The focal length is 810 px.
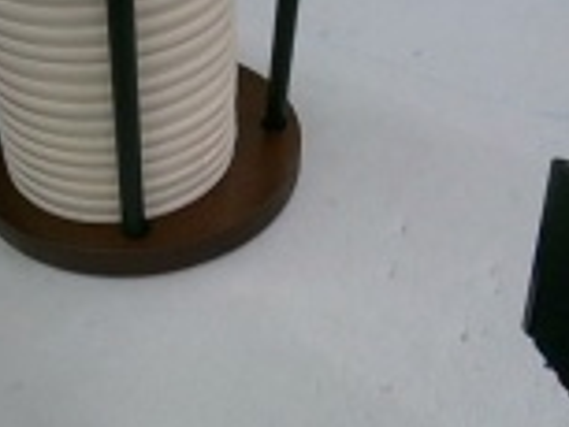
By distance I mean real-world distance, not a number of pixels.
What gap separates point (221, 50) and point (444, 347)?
0.099m

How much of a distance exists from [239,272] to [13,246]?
69 mm

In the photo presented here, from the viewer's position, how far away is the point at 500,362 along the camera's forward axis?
0.702ft

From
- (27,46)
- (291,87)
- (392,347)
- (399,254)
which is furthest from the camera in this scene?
(291,87)

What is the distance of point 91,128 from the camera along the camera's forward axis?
0.207 meters

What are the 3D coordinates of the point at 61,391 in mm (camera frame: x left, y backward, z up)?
(57, -199, -45)

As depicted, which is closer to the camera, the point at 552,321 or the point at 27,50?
the point at 552,321

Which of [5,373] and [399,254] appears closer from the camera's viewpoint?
[5,373]

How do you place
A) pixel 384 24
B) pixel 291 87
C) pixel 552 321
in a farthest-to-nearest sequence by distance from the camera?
pixel 384 24
pixel 291 87
pixel 552 321

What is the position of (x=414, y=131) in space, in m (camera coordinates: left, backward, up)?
(-0.043, -0.286, 0.028)

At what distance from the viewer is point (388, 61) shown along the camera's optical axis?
1.046 ft

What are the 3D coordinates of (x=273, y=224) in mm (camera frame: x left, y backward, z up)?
(4, -248, -4)

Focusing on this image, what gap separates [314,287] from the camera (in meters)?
0.230

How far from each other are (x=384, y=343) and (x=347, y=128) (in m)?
0.095

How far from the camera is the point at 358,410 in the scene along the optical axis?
7.89 inches

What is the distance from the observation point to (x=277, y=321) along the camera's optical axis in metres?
0.220

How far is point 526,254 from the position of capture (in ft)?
0.800

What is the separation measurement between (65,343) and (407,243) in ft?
0.341

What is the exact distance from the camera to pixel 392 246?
0.243 meters

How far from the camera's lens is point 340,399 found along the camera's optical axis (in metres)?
0.203

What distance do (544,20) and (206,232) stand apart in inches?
7.44

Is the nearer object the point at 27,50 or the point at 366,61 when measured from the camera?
the point at 27,50

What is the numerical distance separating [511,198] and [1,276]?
15.7 cm
